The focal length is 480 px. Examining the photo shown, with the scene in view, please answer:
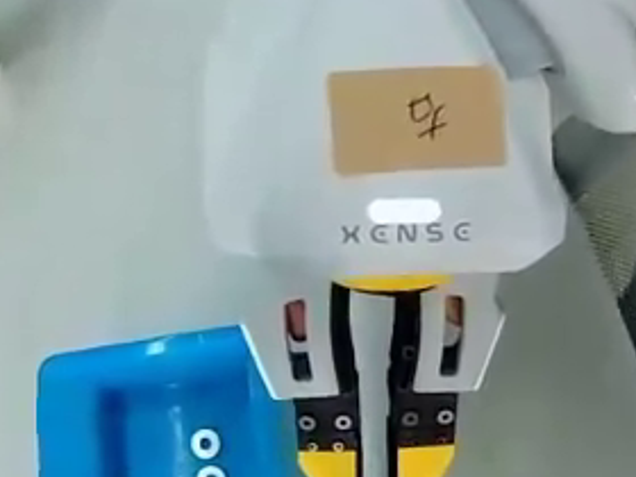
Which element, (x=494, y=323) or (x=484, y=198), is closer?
(x=484, y=198)

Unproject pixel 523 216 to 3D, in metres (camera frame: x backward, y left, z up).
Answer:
(-0.068, -0.031, 0.004)

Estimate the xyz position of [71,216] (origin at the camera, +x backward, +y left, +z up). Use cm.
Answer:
(-32.5, 18.5, 2.0)

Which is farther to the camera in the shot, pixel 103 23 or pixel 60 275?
pixel 103 23

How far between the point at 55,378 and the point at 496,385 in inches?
9.22

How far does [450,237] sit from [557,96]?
0.036m

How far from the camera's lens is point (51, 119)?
1.278ft

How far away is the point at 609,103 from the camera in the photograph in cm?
6.6

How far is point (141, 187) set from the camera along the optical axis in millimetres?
330

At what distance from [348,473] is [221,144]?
0.418 feet

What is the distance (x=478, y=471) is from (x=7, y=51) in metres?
0.661

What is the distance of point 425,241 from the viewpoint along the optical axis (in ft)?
0.225

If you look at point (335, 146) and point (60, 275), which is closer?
point (335, 146)

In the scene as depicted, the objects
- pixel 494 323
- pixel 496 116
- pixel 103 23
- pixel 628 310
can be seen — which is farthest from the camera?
pixel 103 23

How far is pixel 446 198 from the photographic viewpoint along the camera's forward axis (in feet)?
0.221

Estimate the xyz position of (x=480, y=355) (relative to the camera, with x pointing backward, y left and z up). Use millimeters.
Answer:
(-145, -52, -38)

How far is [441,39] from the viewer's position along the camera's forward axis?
66 mm

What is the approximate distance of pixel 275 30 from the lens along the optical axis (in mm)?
75

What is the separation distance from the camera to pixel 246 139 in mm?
75

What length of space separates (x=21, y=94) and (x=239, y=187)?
486 millimetres

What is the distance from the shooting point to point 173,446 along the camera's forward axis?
233 millimetres

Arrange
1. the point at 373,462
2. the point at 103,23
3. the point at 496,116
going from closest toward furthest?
the point at 496,116, the point at 373,462, the point at 103,23

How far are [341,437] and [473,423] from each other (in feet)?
0.351
